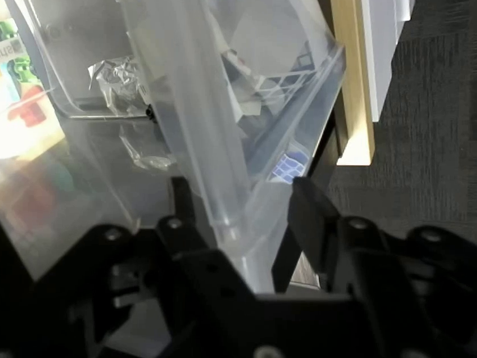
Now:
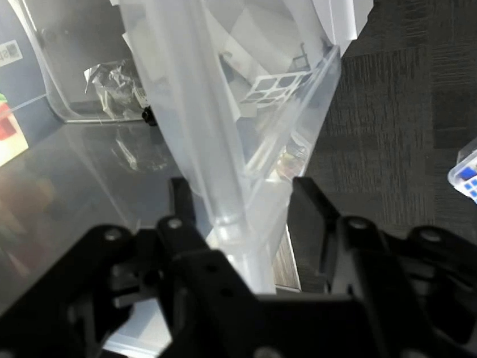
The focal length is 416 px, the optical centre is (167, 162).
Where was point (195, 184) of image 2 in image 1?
moved
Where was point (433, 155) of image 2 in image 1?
[469, 147]
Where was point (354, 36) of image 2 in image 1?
[407, 17]
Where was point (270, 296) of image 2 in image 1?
on the gripper
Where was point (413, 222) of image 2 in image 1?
[443, 217]
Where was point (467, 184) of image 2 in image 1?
out of view
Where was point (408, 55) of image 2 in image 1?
[447, 41]
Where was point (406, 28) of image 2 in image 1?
[446, 12]
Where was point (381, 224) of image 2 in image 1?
[409, 219]
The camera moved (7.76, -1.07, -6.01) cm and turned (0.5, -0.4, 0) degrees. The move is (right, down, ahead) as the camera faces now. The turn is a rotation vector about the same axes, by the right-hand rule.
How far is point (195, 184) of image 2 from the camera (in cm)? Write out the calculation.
In image 1: it moved, so can't triangulate
Depth ≈ 13.9 cm
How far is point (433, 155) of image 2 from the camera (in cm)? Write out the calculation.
In image 1: (469, 147)
Lens distortion: small
With the camera's turn undone = (469, 147) rotated by (-0.5, 0.4, 0) degrees = (473, 151)
Disparity in x = 473 - 433 = 40 px
Pixels from centre = 473 - 167 = 306 px
Depth = (focal length × move right - pixels from centre × move ahead) / disparity = (416 × 7.76 - 306 × (-6.01)) / 40 = (3228.16 - (-1839.06)) / 40 = 5067.22 / 40 = 126.7 cm
